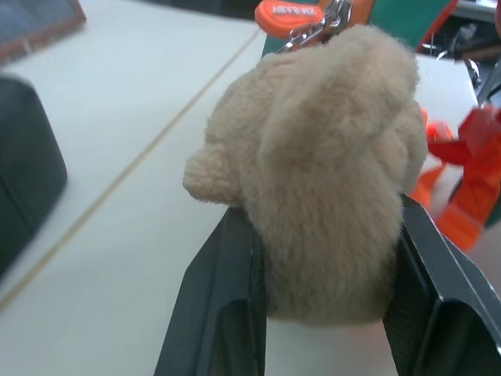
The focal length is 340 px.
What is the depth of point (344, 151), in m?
0.060
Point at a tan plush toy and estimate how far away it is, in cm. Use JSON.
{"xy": [324, 170], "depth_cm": 6.2}
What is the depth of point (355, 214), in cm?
6.5
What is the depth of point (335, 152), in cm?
6.0
